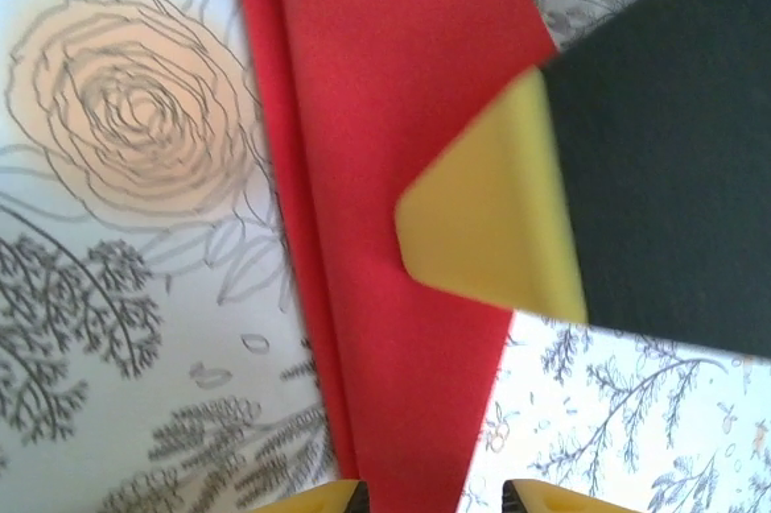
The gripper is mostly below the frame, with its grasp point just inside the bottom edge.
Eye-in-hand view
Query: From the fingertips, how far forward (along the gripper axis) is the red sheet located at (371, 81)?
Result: 4.1 cm
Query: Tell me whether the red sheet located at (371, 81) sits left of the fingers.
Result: yes
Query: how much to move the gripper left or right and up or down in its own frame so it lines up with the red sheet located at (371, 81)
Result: left: 1.3 cm / up: 6.9 cm
